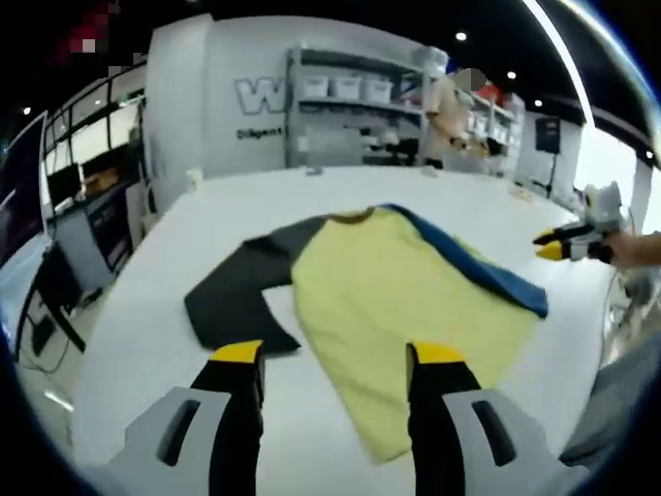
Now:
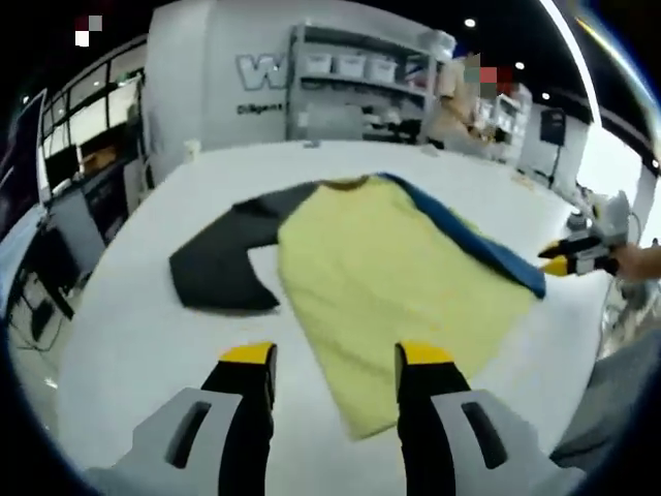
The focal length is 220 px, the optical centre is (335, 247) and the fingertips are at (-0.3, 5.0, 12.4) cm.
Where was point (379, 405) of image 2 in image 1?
[394, 433]
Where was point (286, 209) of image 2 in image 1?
[297, 246]
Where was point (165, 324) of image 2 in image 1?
[182, 362]
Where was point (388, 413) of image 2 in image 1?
[403, 441]
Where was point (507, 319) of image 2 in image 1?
[512, 344]
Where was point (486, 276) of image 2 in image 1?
[490, 302]
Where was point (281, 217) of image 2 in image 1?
[292, 255]
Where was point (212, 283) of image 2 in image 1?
[230, 326]
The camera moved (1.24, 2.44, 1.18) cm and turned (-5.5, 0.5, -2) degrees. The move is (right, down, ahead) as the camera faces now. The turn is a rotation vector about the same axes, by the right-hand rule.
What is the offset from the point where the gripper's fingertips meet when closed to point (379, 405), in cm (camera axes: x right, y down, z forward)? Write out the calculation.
Same point in image 1: (394, 433)
Lens distortion: too large to triangulate
Depth ~ 13.7 cm
Right of the camera ~ 3.4 cm
Down from the camera ~ 12.4 cm
From the fingertips = (right, down, depth) - fingertips = (3.4, 12.4, 13.7) - (-0.3, 5.0, 12.4) = (3.7, 7.4, 1.3) cm
Between the fingers? no
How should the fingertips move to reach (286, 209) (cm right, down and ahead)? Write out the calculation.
Same point in image 1: (297, 246)
Lens distortion: too large to triangulate
Depth ~ 35.1 cm
Right of the camera ~ -8.0 cm
Down from the camera ~ -6.3 cm
From the fingertips = (right, down, depth) - fingertips = (-8.0, -6.3, 35.1) - (-0.3, 5.0, 12.4) = (-7.7, -11.3, 22.7) cm
Between the fingers? no
